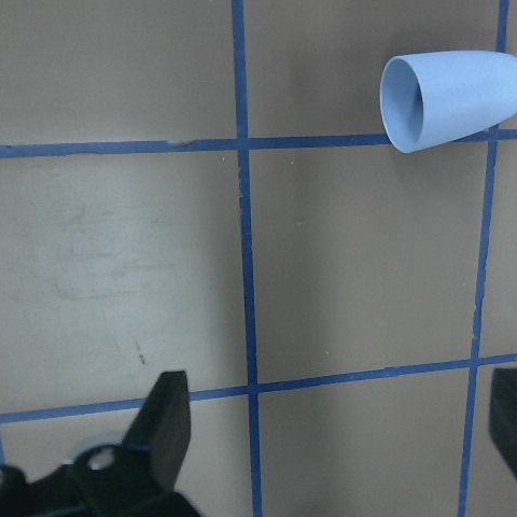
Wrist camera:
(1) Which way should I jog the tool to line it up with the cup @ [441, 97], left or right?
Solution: right
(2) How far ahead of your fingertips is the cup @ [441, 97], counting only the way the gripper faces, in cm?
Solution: about 25.7 cm
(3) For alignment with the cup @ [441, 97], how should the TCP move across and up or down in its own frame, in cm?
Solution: right 8.9 cm / up 11.1 cm
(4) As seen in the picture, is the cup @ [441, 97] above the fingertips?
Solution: yes
